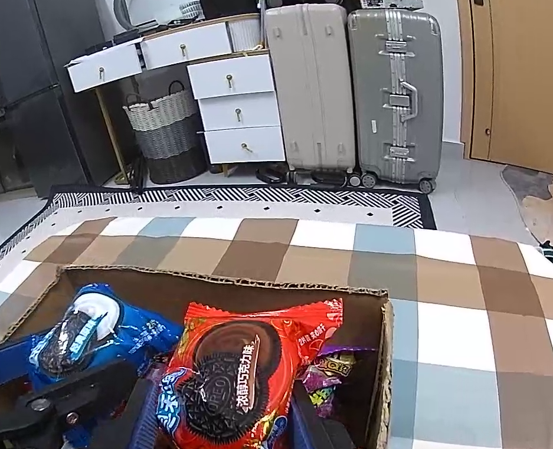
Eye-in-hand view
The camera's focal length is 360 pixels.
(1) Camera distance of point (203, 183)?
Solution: About 1717 millimeters.
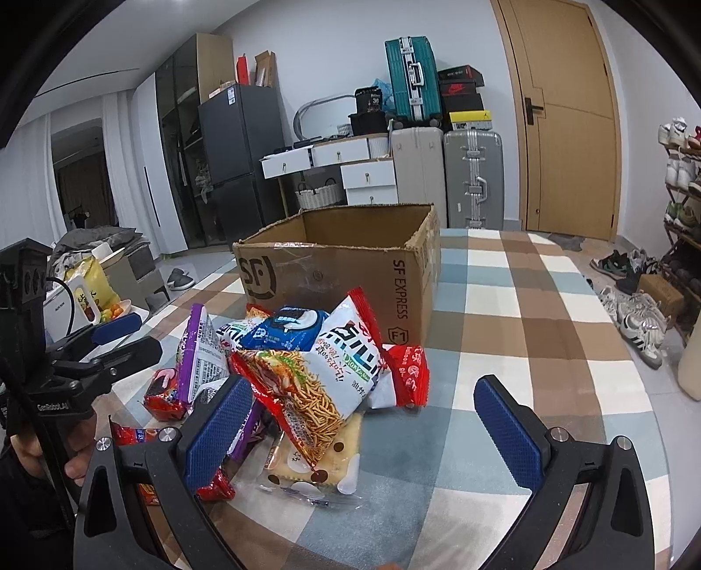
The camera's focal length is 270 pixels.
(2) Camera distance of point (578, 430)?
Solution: About 135 millimeters.
